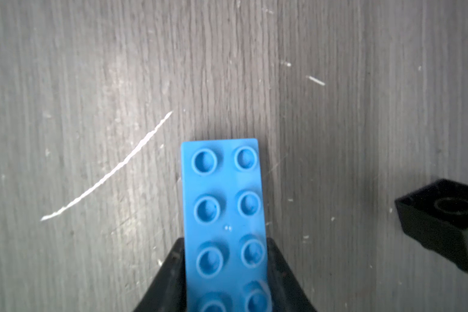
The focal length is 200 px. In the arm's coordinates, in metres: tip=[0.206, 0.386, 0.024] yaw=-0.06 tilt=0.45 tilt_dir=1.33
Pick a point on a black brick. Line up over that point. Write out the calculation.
Black brick: at (464, 225)
Going straight down, the gripper lands at: (231, 248)
Gap right in the image: about 0.097 m
Gap up in the image: about 0.015 m
Image right, in the arm's axes = (cos(yaw), sin(yaw)) = (cos(-0.06), sin(-0.06)) = (0.998, -0.060)
Image up, in the arm's axes = (-sin(yaw), cos(yaw)) = (0.060, 0.998)
Move = gap right * image right + gap up * image up = 0.097 * (0.998, -0.060) + 0.015 * (0.060, 0.998) = (0.098, 0.009) m
New position = tip + move = (0.206, 0.386) + (0.098, 0.009) = (0.304, 0.395) m
Length of the move = sqrt(0.098^2 + 0.009^2) = 0.098 m
Already lined up (within 0.02 m)? 0.098 >= 0.02, so no
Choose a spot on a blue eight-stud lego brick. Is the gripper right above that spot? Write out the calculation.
Blue eight-stud lego brick: at (223, 188)
Going straight down, the gripper lands at: (231, 248)
Gap right in the image: about -0.005 m
Gap up in the image: about 0.031 m
Image right, in the arm's axes = (cos(yaw), sin(yaw)) = (cos(-0.06), sin(-0.06)) = (0.998, -0.060)
Image up, in the arm's axes = (-sin(yaw), cos(yaw)) = (0.060, 0.998)
Move = gap right * image right + gap up * image up = -0.005 * (0.998, -0.060) + 0.031 * (0.060, 0.998) = (-0.003, 0.031) m
New position = tip + move = (0.206, 0.386) + (-0.003, 0.031) = (0.203, 0.417) m
Length of the move = sqrt((-0.003)^2 + 0.031^2) = 0.031 m
Lined up (within 0.02 m)? 0.031 >= 0.02, so no
